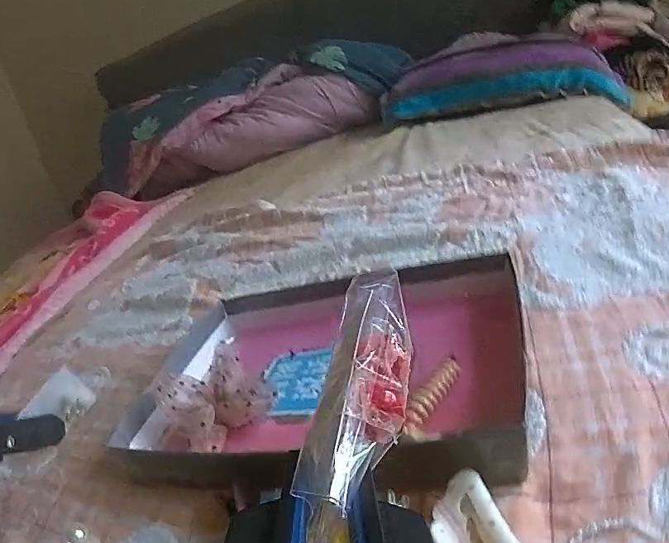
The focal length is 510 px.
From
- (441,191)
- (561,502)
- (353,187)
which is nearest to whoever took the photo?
(561,502)

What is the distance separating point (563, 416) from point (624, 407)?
0.137 feet

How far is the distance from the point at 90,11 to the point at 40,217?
1.26 meters

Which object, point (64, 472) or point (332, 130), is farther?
point (332, 130)

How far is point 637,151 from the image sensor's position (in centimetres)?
64.9

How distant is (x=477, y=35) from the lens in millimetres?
1535

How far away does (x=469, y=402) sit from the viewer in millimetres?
324

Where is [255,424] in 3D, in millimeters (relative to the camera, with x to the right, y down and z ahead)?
(-60, 116, 373)

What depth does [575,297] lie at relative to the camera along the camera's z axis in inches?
15.80

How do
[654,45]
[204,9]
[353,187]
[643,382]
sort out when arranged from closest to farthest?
1. [643,382]
2. [353,187]
3. [654,45]
4. [204,9]

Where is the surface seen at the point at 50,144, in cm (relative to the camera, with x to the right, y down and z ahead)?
(-172.1, -83.8, 271.4)

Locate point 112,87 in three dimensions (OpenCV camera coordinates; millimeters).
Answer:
(-1131, -988, 2336)

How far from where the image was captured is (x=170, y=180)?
1508 mm

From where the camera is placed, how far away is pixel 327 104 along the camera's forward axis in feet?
4.64

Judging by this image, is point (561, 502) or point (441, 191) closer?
point (561, 502)

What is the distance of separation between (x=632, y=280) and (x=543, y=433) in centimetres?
19.8

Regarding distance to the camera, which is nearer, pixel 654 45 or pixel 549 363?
pixel 549 363

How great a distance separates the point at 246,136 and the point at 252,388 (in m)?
1.18

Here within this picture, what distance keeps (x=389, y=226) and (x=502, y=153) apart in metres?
0.32

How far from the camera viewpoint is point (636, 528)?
0.671 ft

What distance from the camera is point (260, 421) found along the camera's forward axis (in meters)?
0.37

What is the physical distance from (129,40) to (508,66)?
6.755 ft

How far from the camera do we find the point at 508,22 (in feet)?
5.91
